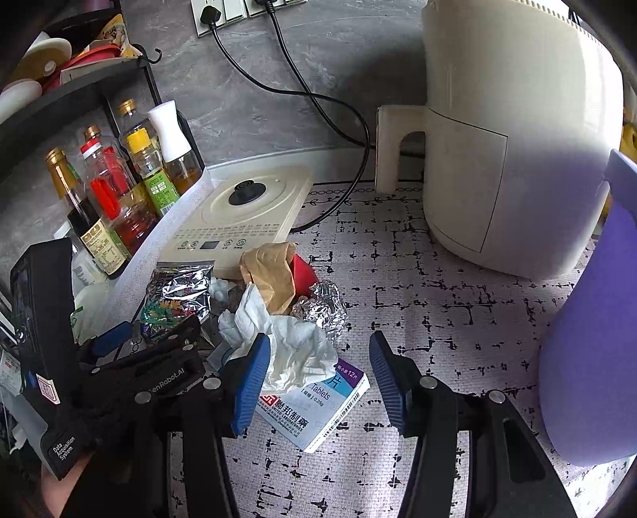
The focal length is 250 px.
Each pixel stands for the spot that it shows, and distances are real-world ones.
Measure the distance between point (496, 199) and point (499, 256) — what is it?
0.06 metres

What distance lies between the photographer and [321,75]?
0.876 feet

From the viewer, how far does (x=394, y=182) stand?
27.0cm

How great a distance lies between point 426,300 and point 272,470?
182 millimetres

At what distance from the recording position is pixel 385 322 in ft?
0.63

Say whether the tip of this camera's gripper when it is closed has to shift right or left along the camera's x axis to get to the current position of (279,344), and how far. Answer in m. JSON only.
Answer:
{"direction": "left", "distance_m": 0.027}

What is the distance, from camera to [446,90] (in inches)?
5.02

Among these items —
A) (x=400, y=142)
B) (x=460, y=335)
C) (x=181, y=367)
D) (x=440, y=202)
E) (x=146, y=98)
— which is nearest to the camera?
(x=181, y=367)

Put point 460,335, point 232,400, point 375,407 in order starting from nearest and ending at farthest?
1. point 232,400
2. point 375,407
3. point 460,335

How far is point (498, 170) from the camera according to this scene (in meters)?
0.13

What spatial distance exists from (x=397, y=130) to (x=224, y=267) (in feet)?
0.75

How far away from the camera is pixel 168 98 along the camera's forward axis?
0.975ft

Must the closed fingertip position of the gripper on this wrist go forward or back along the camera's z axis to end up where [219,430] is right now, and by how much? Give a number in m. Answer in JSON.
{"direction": "back", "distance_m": 0.069}

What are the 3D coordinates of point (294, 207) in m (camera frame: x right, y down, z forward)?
(-0.028, -0.079, 0.286)

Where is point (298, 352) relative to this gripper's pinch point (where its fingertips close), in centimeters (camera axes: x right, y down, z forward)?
(-1.4, 1.4, 2.2)

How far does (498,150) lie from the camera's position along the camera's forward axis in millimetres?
121

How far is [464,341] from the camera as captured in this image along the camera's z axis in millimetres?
165

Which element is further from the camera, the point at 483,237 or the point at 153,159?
the point at 153,159

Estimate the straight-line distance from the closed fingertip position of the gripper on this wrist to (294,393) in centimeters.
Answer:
4.6

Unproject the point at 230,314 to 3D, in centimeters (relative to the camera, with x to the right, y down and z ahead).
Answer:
(-6.5, 3.0, 17.2)

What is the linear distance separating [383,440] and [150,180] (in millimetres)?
432

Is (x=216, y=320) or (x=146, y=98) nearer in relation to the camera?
(x=216, y=320)

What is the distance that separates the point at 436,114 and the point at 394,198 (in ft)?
0.52

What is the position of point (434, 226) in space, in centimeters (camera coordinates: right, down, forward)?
(11.7, -4.7, 22.4)

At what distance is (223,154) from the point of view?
1.271ft

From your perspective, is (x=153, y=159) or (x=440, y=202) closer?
(x=440, y=202)

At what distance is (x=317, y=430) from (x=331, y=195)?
0.989 feet
